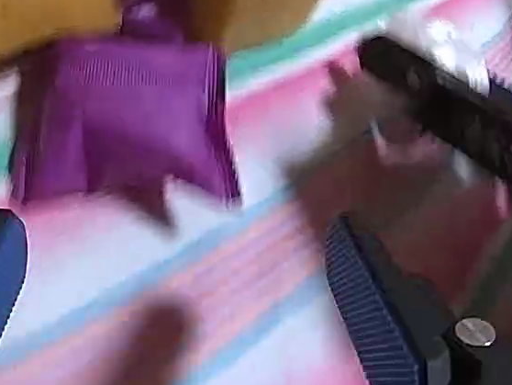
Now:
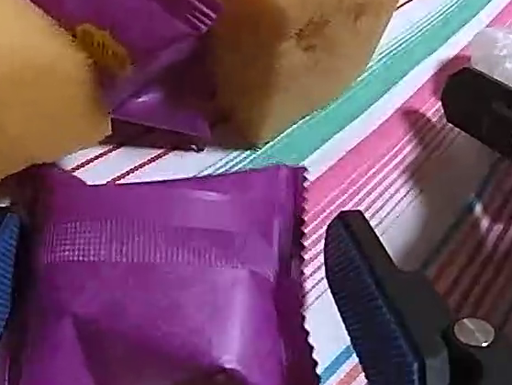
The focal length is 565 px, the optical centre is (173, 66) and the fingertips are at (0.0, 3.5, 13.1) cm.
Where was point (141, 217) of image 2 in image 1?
[133, 61]
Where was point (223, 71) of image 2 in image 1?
[198, 4]
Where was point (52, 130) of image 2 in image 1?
[88, 9]
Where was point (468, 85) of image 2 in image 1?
[380, 46]
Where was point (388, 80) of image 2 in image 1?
[320, 35]
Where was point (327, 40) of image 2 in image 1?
out of view
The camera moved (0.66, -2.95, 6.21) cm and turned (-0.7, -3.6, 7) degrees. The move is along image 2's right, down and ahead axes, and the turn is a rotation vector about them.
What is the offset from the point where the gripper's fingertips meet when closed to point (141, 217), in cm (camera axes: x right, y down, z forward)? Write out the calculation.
In image 1: (133, 61)
Lens distortion: small
With the camera's turn undone = (133, 61) rotated by (0.7, 3.6, -7) degrees = (168, 57)
Parallax in y = 57 - 217 = -160 px
Pixels from centre = 57 - 66 = -9 px
Depth = (focal length * move down - pixels from centre * move ahead) / parallax = (565 * (-2.95) - (-9) * 6.21) / (-160) = (-1666.75 - (-55.89)) / (-160) = -1610.86 / (-160) = 10.1 cm
Right of the camera = (x - centre x) * depth / focal length = (141 - 173) * 10.1 / 565 = -0.6 cm
Down from the camera = (y - centre y) * depth / focal length = (217 - 66) * 10.1 / 565 = 2.7 cm
From the fingertips = (right, down, depth) - fingertips = (-0.6, 2.7, 10.1) - (0.0, 3.5, 13.1) = (-0.6, -0.8, -3.0) cm
If I closed now, would that point be between the fingertips? maybe
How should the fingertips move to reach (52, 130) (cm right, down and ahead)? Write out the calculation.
In image 1: (88, 9)
Lens distortion: small
With the camera's turn undone = (88, 9) rotated by (0.7, 3.6, -7) degrees = (117, 11)
Parallax in y = 11 - 130 = -119 px
Pixels from centre = 11 - 66 = -55 px
Depth = (focal length * move down - pixels from centre * move ahead) / parallax = (565 * (-2.95) - (-55) * 6.21) / (-119) = (-1666.75 - (-341.55)) / (-119) = -1325.2 / (-119) = 11.1 cm
Right of the camera = (x - centre x) * depth / focal length = (52 - 173) * 11.1 / 565 = -2.4 cm
Down from the camera = (y - centre y) * depth / focal length = (130 - 66) * 11.1 / 565 = 1.3 cm
From the fingertips = (right, down, depth) - fingertips = (-2.4, 1.3, 11.1) - (0.0, 3.5, 13.1) = (-2.4, -2.2, -2.0) cm
If I closed now, would that point be between the fingertips? no
